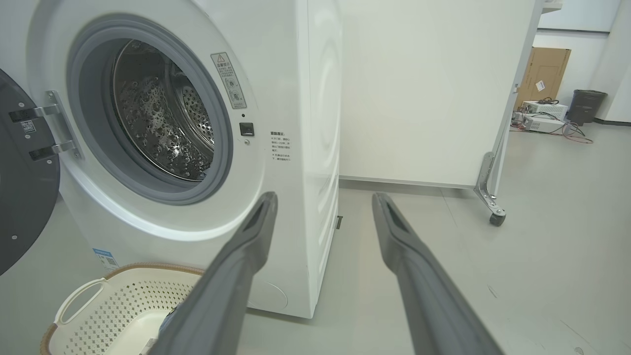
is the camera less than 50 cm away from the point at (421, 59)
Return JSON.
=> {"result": false}
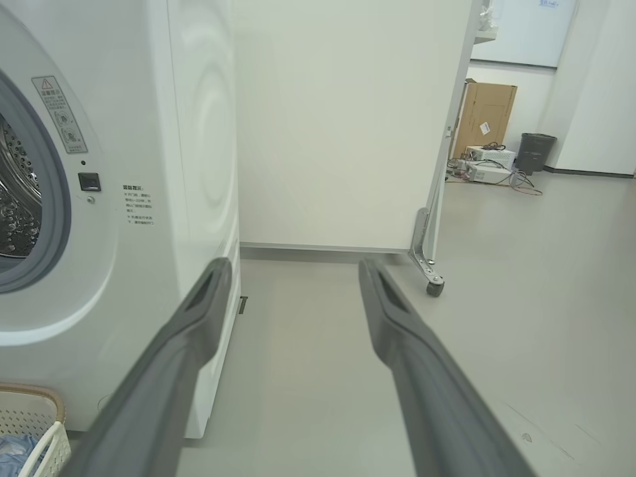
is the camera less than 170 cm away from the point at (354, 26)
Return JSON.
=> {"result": true}
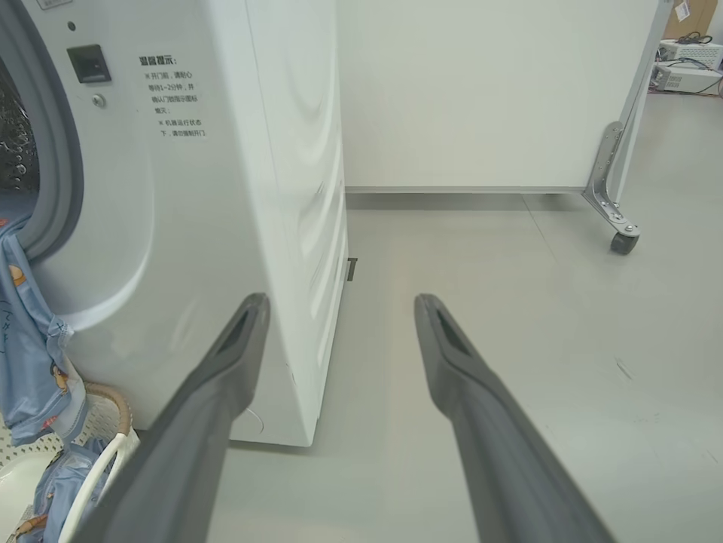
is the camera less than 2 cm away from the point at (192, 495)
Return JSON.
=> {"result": false}
